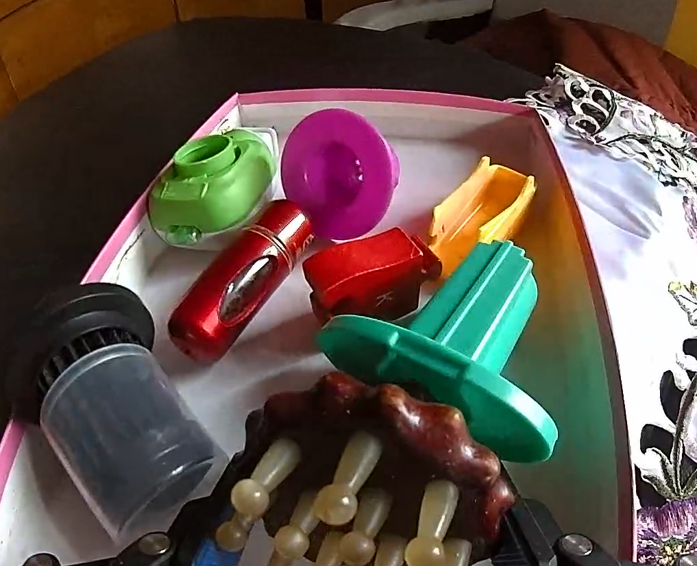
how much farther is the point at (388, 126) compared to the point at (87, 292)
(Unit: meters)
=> approximately 0.133 m
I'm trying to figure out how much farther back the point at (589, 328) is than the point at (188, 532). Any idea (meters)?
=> approximately 0.049 m
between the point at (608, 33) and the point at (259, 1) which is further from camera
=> the point at (259, 1)
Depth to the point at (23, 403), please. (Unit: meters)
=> approximately 0.097 m
